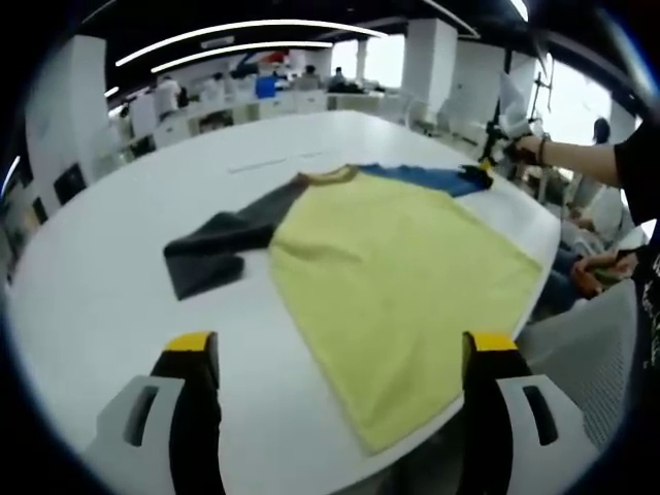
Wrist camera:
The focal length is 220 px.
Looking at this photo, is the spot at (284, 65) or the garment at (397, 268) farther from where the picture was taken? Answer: The spot at (284, 65) sits farther back.
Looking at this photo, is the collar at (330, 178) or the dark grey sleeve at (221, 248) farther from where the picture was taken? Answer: The collar sits farther back.
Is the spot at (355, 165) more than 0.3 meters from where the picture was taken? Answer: yes
